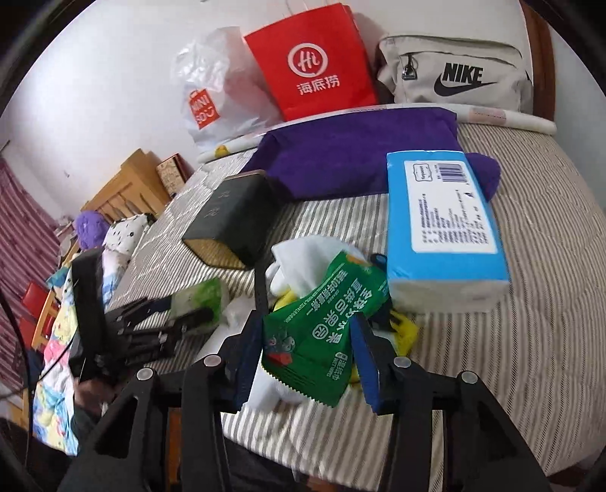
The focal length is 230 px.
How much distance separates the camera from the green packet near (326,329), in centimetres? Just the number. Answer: 11.8
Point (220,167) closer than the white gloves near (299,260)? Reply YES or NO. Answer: NO
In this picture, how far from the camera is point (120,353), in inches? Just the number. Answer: 5.4
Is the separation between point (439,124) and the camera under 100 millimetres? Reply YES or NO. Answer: NO
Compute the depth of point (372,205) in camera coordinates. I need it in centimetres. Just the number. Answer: 26.7
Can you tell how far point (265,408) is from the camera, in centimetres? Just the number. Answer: 15.0
